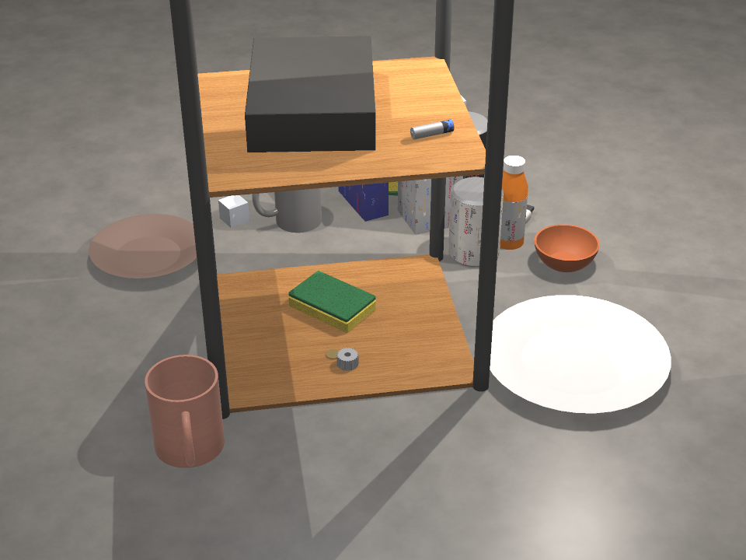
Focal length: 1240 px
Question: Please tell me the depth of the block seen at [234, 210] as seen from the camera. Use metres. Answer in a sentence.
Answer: The range from the camera to the block seen at [234, 210] is 1.85 m.

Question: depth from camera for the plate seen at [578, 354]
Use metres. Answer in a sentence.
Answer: The camera sees the plate seen at [578, 354] at a depth of 1.61 m.

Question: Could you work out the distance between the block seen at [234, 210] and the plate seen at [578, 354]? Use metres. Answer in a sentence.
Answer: Measured in 3D, the distance from the block seen at [234, 210] to the plate seen at [578, 354] is 0.57 m.

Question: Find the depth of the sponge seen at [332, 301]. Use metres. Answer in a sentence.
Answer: The camera is separated from the sponge seen at [332, 301] by 1.66 m.

